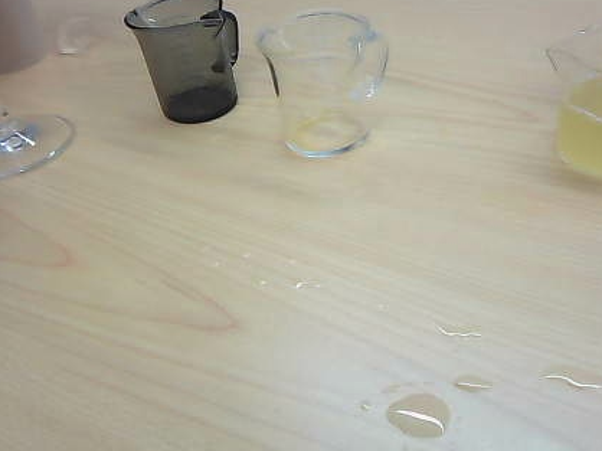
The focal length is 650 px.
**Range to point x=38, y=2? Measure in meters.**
Somewhere near 0.659 meters.

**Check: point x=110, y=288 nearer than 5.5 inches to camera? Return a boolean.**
False

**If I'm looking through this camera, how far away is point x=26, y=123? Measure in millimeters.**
Maybe 447 millimeters.

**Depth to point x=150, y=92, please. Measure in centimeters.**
Around 46.4 centimeters.

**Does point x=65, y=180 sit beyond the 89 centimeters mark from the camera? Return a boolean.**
False

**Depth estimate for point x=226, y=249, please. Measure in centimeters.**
I'd estimate 31.5 centimeters.

